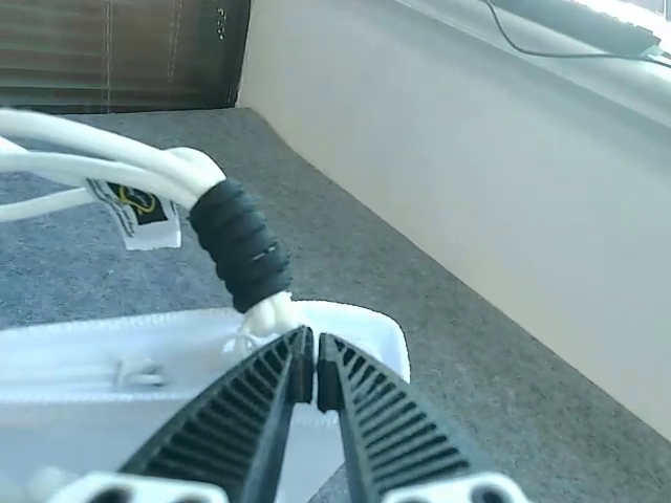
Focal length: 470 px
depth reading for the point at [471, 104] ... 480 millimetres.
the point at [363, 129] distance from the point at [563, 259] ... 278 millimetres.
more distant: the point at [507, 431] or the point at [325, 183] ... The point at [325, 183].
z offset the point at [363, 129] from the point at [553, 170] ... 141 millimetres.
estimated 3D distance, the point at [109, 230] to the point at [471, 104] ... 366 millimetres.
measured depth of the point at [109, 230] ... 422 millimetres.
viewer distance to the point at [563, 259] ... 462 millimetres.
Euclidean the point at [553, 170]–the point at [507, 431] ... 239 millimetres.
